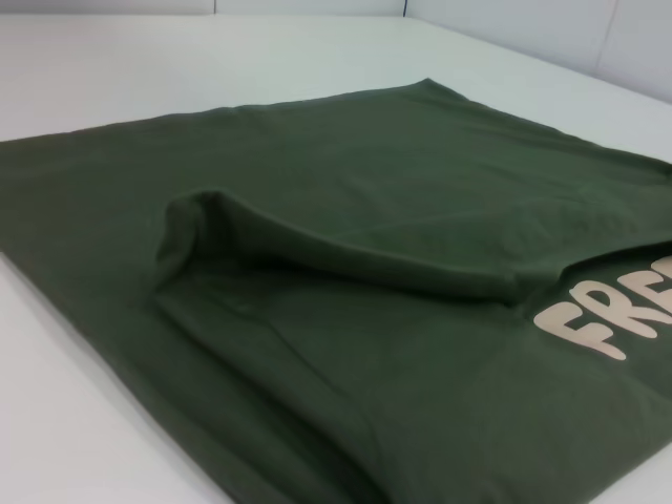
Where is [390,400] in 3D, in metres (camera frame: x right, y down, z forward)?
(0.025, 0.059, 0.259)

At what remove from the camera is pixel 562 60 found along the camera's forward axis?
3.160 ft

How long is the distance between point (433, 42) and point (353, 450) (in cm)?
85.3

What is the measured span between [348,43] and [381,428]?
28.96 inches

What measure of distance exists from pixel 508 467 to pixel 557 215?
24.0cm

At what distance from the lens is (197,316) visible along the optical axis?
0.960 ft

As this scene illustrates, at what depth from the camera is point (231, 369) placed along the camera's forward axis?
263mm

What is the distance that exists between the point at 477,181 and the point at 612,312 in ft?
0.588

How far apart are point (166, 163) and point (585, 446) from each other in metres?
0.319

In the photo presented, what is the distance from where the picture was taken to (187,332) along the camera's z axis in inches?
11.11

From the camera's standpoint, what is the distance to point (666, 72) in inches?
33.53

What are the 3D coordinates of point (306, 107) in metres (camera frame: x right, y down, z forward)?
(-0.021, -0.140, 0.601)

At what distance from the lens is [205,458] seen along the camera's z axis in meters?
0.221

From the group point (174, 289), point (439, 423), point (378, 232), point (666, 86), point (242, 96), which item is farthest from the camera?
point (666, 86)

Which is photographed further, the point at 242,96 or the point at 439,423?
the point at 242,96

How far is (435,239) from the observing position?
38.9cm

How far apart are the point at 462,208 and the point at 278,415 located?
0.245m

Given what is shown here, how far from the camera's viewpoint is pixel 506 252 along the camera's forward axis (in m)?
0.383

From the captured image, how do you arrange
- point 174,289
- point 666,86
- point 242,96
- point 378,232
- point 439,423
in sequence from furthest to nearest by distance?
point 666,86
point 242,96
point 378,232
point 174,289
point 439,423

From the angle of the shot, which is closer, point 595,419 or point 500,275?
point 595,419

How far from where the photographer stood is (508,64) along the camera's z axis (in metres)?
0.912

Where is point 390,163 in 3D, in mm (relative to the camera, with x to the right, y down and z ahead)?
(48, -74, 504)

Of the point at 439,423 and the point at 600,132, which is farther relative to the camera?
the point at 600,132
